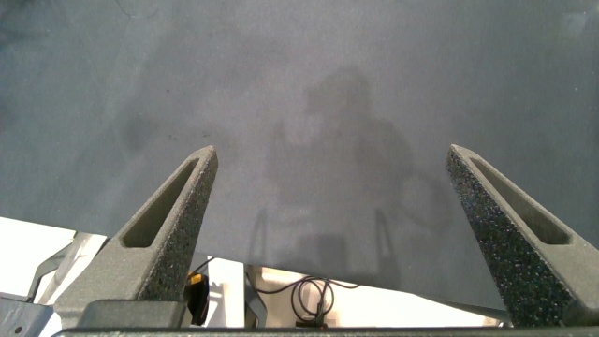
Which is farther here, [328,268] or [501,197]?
[328,268]

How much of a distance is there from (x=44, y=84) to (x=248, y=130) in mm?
205

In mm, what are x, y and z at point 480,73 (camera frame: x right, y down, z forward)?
(172, -93, 293)

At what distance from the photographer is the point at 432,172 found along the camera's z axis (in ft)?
0.90

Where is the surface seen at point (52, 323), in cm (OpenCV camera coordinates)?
(-22.0, 13.5, 26.5)

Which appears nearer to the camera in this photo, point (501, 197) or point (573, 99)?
point (501, 197)

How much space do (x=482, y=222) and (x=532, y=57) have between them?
287mm

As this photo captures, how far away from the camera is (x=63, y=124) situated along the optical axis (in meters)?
0.28

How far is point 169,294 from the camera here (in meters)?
0.08

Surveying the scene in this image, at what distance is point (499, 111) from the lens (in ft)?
0.94

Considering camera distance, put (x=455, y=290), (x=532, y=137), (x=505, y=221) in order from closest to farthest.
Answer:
(x=505, y=221) → (x=455, y=290) → (x=532, y=137)

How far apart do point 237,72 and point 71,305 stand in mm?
260

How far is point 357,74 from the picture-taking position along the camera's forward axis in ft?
0.96

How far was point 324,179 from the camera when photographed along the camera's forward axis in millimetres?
274

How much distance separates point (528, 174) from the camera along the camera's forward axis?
0.28 m

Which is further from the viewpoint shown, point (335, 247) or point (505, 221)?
point (335, 247)

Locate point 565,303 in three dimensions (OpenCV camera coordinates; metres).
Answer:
(0.058, 0.030, 0.067)

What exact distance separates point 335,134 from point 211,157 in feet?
0.60

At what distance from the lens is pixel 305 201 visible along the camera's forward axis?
270 millimetres

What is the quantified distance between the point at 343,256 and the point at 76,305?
220 millimetres

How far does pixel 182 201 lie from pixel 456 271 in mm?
250

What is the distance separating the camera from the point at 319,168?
276 mm

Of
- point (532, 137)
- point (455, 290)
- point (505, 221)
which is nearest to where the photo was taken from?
point (505, 221)
